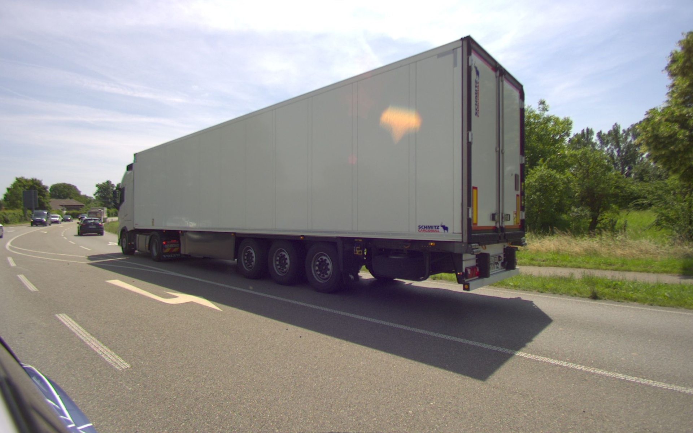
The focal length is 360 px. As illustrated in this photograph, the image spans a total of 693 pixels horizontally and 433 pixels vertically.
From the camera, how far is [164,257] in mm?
12156

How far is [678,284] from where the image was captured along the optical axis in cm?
728

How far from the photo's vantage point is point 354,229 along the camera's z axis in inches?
254

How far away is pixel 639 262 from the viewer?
411 inches

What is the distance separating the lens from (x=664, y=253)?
39.1 ft

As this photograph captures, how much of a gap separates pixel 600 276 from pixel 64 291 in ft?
37.9

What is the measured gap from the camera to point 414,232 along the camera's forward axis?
5650 millimetres

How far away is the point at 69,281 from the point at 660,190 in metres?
25.7

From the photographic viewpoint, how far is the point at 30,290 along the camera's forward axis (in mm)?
7493

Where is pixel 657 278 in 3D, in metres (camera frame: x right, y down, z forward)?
(7.73, 1.49, 8.81)

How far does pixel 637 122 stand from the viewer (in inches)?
429

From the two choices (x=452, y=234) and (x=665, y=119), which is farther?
(x=665, y=119)

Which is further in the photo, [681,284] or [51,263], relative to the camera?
[51,263]

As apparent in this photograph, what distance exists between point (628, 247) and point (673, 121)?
483 centimetres

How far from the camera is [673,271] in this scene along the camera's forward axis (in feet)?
31.4

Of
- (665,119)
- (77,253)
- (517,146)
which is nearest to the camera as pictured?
(517,146)

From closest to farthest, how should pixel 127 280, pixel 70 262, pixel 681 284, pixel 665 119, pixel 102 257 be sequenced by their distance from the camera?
pixel 681 284, pixel 127 280, pixel 665 119, pixel 70 262, pixel 102 257

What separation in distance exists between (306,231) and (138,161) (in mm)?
10550

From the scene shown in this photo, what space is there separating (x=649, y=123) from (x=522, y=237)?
1001 centimetres

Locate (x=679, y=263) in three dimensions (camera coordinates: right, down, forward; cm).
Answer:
(925, 129, 985)

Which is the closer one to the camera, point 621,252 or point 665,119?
point 665,119

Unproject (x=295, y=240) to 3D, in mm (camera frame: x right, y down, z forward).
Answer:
(-1054, 551, 8261)

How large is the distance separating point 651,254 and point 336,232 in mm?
10582
